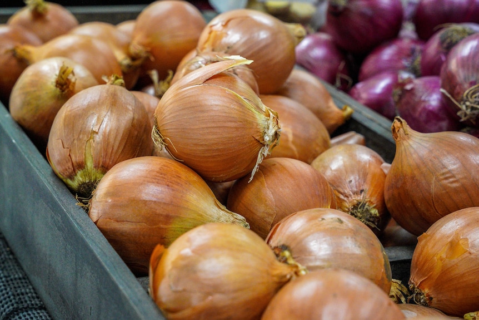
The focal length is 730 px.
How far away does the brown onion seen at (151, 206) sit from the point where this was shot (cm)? 42.5 centimeters
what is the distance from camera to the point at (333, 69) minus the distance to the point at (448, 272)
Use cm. 37.5 centimeters
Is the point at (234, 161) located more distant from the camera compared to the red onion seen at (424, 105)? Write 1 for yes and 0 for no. 0
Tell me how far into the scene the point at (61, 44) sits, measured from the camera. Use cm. 60.4 centimeters
